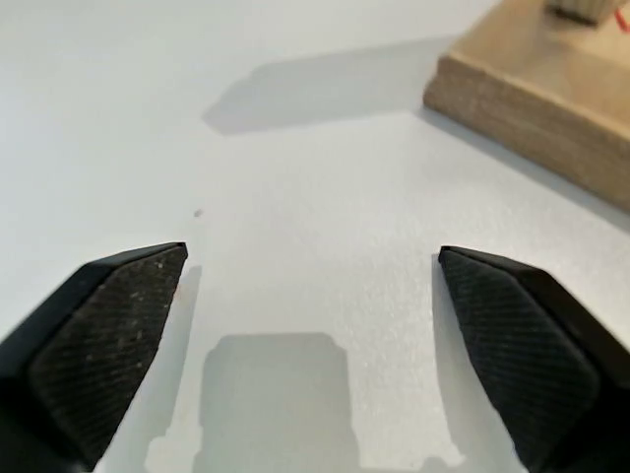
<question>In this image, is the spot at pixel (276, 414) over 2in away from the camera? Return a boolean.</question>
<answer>true</answer>
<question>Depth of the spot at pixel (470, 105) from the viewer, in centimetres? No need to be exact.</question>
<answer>Relative to the camera, the spot at pixel (470, 105) sits at a depth of 11cm.</answer>
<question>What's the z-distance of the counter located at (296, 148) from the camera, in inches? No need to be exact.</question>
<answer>In this image, the depth of the counter located at (296, 148) is roughly 5in.</answer>
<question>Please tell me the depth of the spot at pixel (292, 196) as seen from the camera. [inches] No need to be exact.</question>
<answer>The spot at pixel (292, 196) is at a depth of 5in.</answer>
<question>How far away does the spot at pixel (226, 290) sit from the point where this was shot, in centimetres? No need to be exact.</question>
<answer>Looking through the camera, the spot at pixel (226, 290) is about 11cm away.</answer>
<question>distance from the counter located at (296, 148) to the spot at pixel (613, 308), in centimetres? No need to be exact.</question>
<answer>Measured in 3D, the distance from the counter located at (296, 148) to the spot at pixel (613, 308) is 12cm.</answer>
